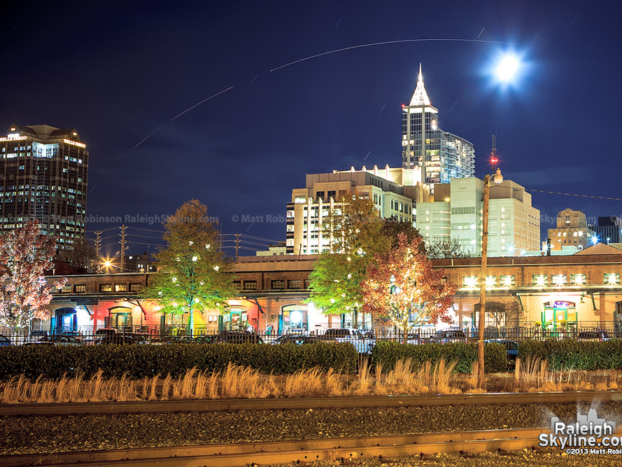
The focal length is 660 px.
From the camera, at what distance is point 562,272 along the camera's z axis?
57.5 meters

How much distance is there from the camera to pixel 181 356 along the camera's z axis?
75.3ft

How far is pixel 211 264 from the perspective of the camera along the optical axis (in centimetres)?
4697

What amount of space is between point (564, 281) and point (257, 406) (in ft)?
153

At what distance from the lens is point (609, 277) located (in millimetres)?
56588

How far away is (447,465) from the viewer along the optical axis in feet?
38.2

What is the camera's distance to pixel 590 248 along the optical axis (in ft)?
205

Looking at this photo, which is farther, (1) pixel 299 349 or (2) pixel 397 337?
(2) pixel 397 337

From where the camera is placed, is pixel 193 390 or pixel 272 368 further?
pixel 272 368

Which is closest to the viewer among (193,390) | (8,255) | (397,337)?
(193,390)

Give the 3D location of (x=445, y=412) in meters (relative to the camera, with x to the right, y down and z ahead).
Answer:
(3.36, 4.49, 16.61)

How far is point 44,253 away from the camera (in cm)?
4667

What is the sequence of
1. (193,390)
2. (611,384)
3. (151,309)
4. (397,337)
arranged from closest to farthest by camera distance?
(193,390), (611,384), (397,337), (151,309)

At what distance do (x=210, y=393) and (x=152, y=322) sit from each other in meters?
39.6

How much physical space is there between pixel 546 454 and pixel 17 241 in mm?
40816

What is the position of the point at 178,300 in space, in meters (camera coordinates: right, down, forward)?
(-9.39, 4.77, 46.81)

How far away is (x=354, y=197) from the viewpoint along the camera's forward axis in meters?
48.0

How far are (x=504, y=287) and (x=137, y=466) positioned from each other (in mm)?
51559

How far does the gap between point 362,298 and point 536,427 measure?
95.0 feet

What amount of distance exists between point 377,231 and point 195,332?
14438 mm

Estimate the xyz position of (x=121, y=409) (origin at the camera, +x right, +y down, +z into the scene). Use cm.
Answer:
(-461, 429, 1601)

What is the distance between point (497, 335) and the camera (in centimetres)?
3267

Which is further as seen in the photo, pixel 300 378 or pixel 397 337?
pixel 397 337
